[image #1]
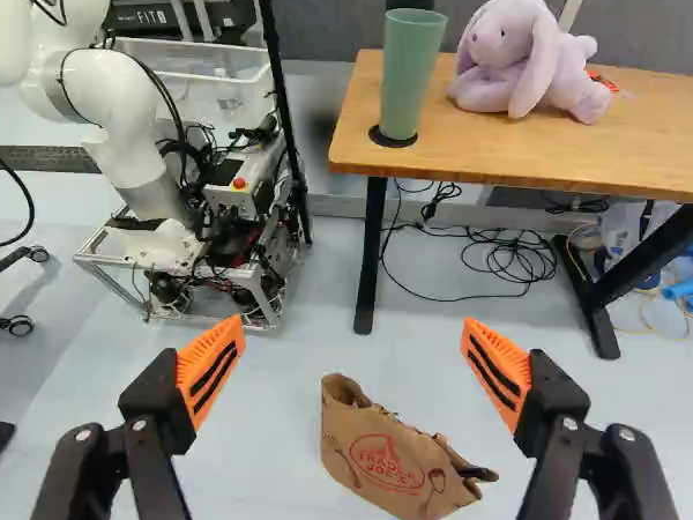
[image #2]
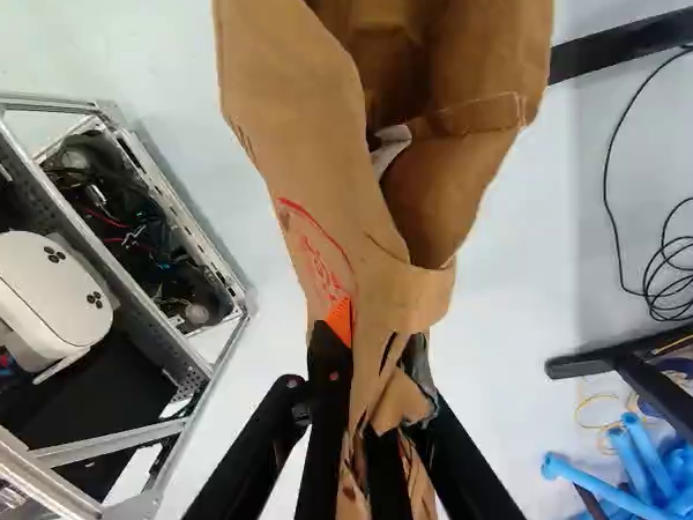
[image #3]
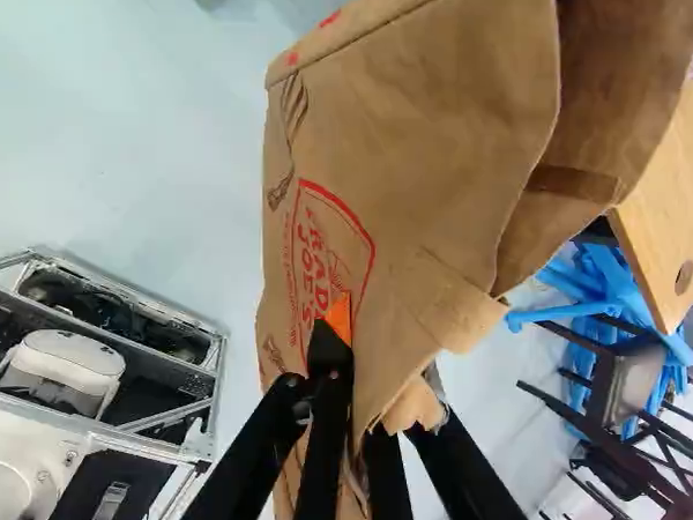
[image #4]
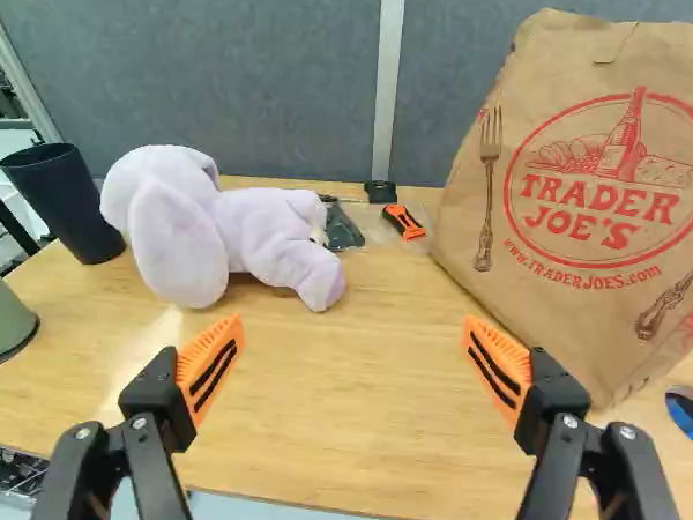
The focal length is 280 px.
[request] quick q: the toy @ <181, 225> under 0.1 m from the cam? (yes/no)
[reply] no
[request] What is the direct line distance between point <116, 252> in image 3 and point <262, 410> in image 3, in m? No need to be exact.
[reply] 0.97 m
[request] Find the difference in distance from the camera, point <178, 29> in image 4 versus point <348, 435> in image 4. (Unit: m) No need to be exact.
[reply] 0.33 m
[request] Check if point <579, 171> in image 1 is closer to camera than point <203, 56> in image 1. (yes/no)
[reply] yes
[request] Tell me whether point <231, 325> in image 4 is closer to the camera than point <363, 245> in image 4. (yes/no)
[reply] yes
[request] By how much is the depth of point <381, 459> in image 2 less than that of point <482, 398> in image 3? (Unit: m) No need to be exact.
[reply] 1.41 m
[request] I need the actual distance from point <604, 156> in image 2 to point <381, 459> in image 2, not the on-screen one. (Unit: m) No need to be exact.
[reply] 0.85 m
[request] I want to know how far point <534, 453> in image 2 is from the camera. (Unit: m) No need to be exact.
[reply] 1.08 m
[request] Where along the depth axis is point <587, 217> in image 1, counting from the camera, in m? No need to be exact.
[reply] 1.18 m
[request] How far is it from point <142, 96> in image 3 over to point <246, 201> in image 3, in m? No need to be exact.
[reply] 0.37 m
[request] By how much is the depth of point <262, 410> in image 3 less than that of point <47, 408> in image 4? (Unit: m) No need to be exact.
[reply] 0.17 m
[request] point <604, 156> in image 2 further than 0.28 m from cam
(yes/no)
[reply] yes
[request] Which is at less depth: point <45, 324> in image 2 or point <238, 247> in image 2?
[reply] point <45, 324> in image 2
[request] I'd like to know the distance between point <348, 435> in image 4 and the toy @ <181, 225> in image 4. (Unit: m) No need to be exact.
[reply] 0.27 m
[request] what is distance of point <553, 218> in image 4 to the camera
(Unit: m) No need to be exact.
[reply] 0.32 m
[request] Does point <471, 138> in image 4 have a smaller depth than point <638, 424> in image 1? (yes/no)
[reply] yes
